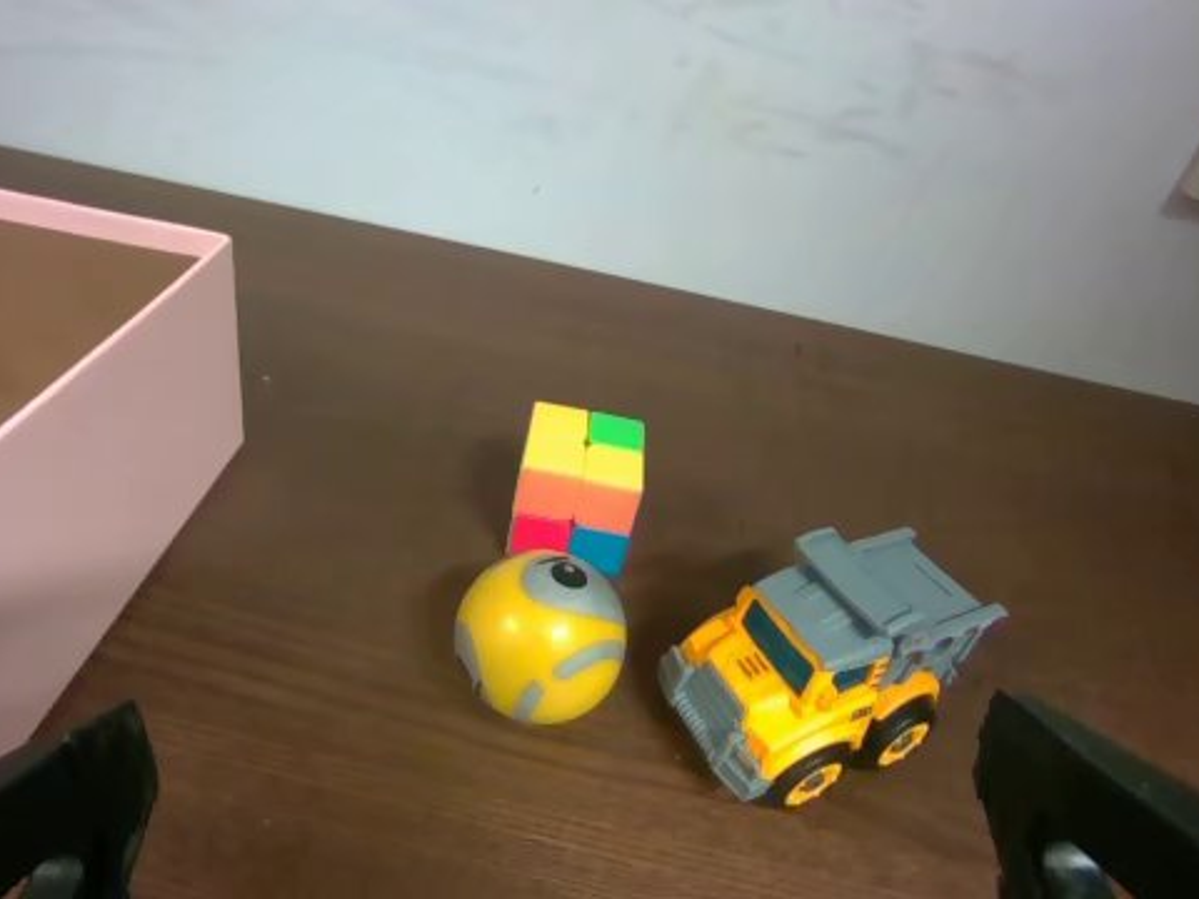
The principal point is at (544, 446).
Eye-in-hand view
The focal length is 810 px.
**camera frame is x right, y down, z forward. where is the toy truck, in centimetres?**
(8.0, 7.3, 25.0)

